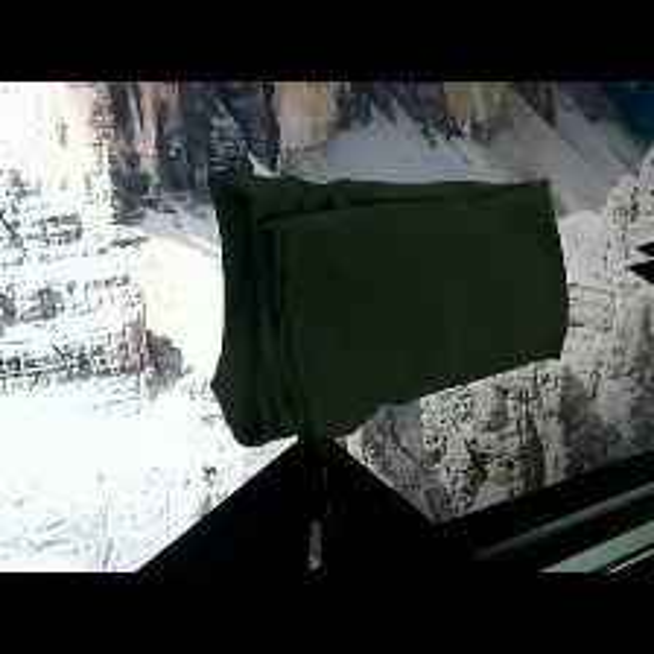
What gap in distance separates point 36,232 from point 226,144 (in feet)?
0.481

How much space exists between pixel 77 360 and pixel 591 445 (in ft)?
1.773

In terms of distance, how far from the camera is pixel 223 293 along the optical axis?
0.512m

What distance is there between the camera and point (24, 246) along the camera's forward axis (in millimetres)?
441

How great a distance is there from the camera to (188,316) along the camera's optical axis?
50.0cm

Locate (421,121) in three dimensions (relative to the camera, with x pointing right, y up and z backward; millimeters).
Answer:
(99, 182, -589)

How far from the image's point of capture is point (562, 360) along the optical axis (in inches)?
27.67

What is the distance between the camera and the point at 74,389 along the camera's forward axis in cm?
46.4

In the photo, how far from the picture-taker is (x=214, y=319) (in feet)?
1.675

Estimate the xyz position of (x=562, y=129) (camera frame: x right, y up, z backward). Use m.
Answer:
(0.248, 0.201, -0.676)

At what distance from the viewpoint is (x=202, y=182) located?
19.56 inches

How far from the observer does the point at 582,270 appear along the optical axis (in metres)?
0.708

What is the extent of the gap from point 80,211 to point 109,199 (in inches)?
0.82

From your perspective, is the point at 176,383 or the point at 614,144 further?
the point at 614,144

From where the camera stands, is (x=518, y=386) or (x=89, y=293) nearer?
(x=89, y=293)

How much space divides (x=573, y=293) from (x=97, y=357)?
18.58 inches

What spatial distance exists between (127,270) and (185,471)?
0.151 metres

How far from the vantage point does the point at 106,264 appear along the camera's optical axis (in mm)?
468

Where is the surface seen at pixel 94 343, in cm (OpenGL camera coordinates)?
(-14.0, -0.4, -46.9)

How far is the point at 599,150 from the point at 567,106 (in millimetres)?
63

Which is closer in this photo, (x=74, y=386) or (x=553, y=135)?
(x=74, y=386)
